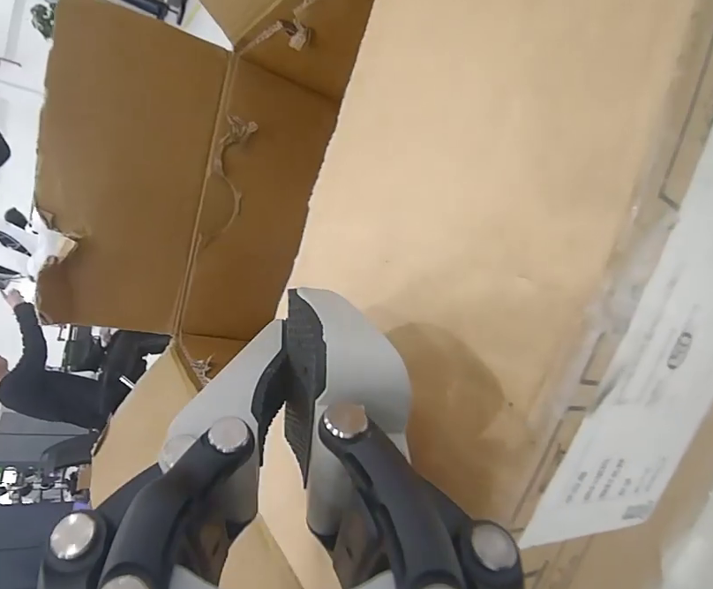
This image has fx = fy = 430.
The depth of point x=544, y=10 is 0.102 m.
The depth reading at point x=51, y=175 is 0.255 m.
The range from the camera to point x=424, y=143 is 0.128 m.
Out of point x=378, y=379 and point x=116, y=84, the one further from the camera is point x=116, y=84.
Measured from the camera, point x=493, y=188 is 0.108 m away.
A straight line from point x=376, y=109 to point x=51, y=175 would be 0.233 m long.
